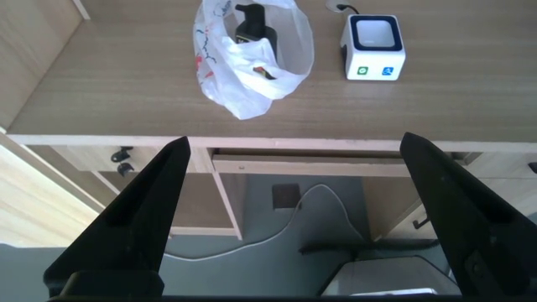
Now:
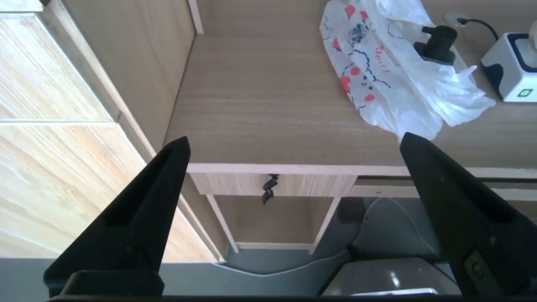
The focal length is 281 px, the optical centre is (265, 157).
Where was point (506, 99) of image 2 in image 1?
[349, 77]
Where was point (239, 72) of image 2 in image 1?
[111, 54]
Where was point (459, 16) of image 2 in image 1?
[339, 2]
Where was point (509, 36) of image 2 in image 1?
[352, 18]
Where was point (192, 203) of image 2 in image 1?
[79, 181]
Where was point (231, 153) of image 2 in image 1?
[74, 126]
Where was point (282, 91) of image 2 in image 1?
[144, 71]
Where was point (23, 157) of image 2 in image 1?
out of view
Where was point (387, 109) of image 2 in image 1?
[215, 84]
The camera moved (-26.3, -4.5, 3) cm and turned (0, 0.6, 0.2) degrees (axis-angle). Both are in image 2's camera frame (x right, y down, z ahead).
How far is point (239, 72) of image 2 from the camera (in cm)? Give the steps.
In image 1: (111, 54)
Lens distortion: small
With the camera's turn undone = (111, 54) rotated by (0, -0.6, -0.2) degrees = (107, 54)
Parallax in x = 107 − 239 = -132 px
Pixels from centre = 107 − 265 = -158 px
Depth = (focal length × move right − pixels from centre × move ahead) / parallax = (281 × (-26.3) − (-158) × 3) / (-132) = (-7390.3 − (-474)) / (-132) = -6916.3 / (-132) = 52.4 cm
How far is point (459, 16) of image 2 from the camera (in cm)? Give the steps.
In image 1: (339, 2)
Lens distortion: small
With the camera's turn undone = (339, 2) rotated by (0, -0.6, -0.2) degrees = (335, 2)
Parallax in x = 335 − 459 = -124 px
Pixels from centre = 335 − 265 = 70 px
Depth = (focal length × move right − pixels from centre × move ahead) / parallax = (281 × (-26.3) − 70 × 3) / (-124) = (-7390.3 − 210) / (-124) = -7600.3 / (-124) = 61.3 cm
